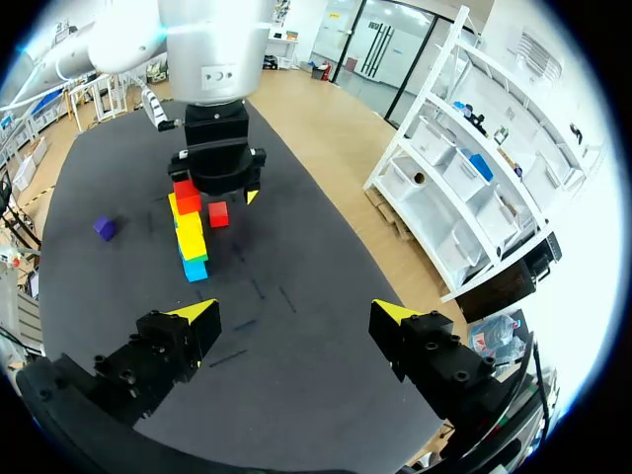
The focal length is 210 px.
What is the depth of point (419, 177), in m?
1.180
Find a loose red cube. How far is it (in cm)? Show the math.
Location: (218, 213)
Endpoints: (217, 201), (219, 227)
Size in the image = √((219 − 217)² + (227 − 201)²) = 26 px
Physical size ≈ 4.2 cm
Distance from the camera = focal length × physical size ÷ size in the image = 210 × 4.2 ÷ 26 = 33.9 cm
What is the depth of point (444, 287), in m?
1.297
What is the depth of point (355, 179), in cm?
168.5
